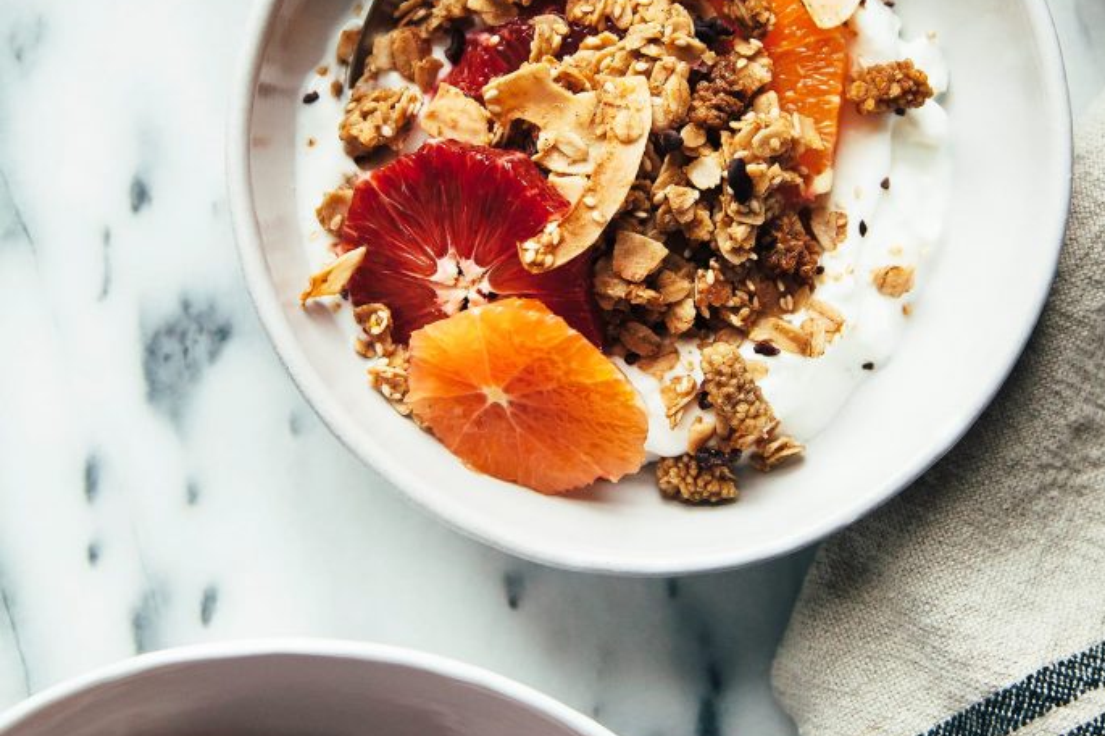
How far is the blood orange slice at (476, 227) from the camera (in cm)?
53.4
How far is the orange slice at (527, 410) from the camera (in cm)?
52.7
